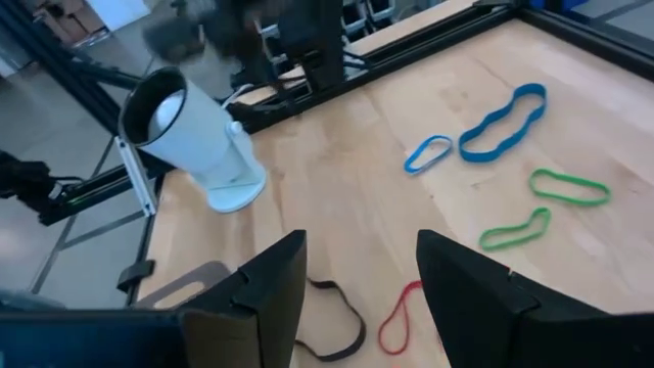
how much farther the point at x=379, y=72 is than the point at x=199, y=275:
270 millimeters
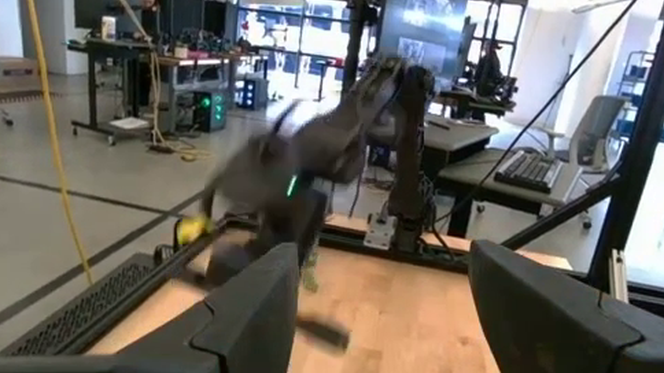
how much farther the point at x=40, y=211 is than the point at x=504, y=166:
1341 millimeters
